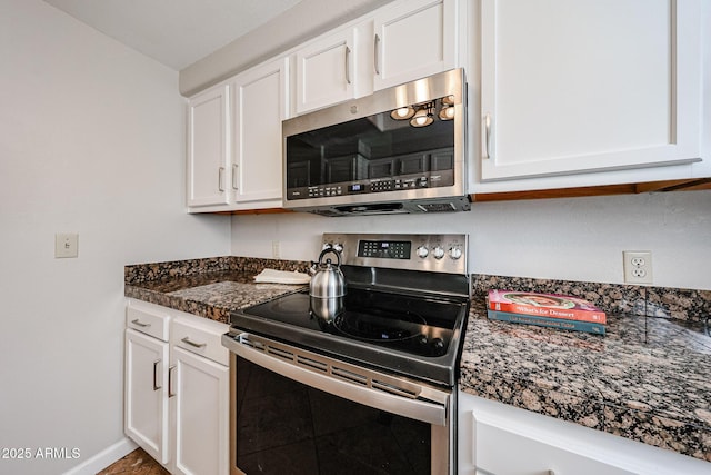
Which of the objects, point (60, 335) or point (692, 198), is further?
point (60, 335)

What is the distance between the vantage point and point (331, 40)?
1.18 metres

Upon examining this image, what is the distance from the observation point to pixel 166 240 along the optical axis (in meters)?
1.69

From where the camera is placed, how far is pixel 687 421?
427 mm

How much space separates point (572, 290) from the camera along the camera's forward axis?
3.36ft

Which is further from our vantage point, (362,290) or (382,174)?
(362,290)

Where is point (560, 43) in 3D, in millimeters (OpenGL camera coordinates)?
(590, 557, -781)

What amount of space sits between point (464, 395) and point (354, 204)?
2.35 feet

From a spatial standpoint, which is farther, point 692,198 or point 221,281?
point 221,281

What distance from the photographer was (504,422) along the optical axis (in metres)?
0.58

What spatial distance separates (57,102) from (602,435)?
2240mm

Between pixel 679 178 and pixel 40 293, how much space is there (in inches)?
91.6

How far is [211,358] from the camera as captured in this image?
3.56 ft

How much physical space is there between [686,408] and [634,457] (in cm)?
12

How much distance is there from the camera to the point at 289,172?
1.24m

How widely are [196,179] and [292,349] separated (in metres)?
1.40

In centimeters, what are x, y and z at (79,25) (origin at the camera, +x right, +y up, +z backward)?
(-136, 105, -134)

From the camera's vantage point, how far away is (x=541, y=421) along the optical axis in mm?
547

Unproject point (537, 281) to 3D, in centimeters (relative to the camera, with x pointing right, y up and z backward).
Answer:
(72, -18, -108)

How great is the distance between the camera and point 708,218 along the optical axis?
86cm

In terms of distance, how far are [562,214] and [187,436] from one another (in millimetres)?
1801
